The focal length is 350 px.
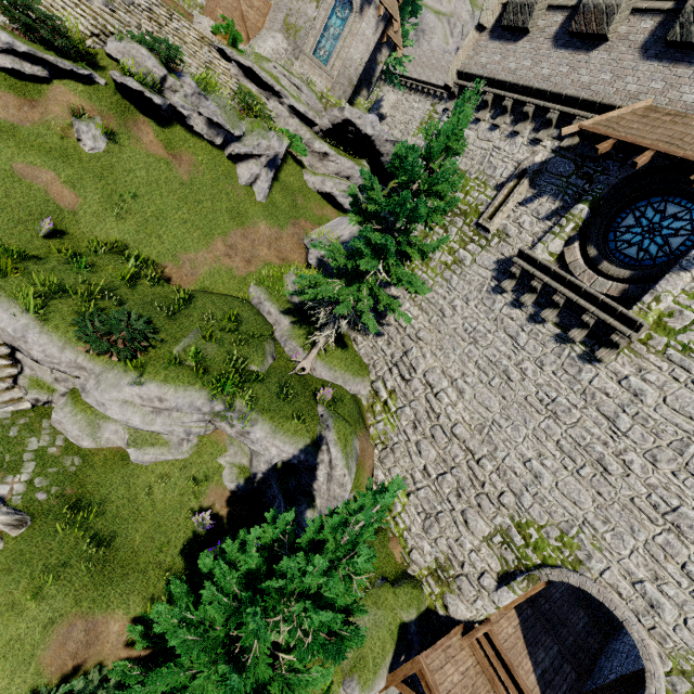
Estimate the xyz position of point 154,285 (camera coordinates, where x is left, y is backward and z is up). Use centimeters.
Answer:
(735, -1325, 234)

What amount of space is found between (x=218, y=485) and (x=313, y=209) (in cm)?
1727

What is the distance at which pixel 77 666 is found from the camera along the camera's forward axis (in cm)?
752

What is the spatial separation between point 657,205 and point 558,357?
505 centimetres

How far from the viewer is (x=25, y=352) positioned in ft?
31.8

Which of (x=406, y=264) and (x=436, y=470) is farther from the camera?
(x=406, y=264)

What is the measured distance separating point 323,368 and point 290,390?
2.74m

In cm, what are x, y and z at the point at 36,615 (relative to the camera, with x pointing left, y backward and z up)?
(650, -726, -562)

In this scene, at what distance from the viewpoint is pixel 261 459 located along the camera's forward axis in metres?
10.7

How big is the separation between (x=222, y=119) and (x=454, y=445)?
17008mm

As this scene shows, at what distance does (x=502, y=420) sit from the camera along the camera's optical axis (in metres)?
11.4

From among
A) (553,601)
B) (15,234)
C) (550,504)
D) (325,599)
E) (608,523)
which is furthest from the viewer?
(553,601)

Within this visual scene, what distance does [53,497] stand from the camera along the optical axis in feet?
29.0

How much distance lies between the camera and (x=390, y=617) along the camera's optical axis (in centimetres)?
1070

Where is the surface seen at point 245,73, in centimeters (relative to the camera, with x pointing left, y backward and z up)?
(614, -2102, 1658)

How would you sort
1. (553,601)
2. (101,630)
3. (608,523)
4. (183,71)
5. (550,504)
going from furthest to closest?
(183,71) > (553,601) > (550,504) > (608,523) > (101,630)

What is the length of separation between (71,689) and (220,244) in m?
14.7

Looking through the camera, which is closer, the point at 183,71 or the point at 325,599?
the point at 325,599

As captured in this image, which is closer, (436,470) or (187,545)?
(187,545)

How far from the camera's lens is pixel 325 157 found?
2230 centimetres

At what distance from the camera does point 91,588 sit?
26.1 ft

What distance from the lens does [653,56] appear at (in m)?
9.48

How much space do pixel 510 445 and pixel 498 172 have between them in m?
9.70
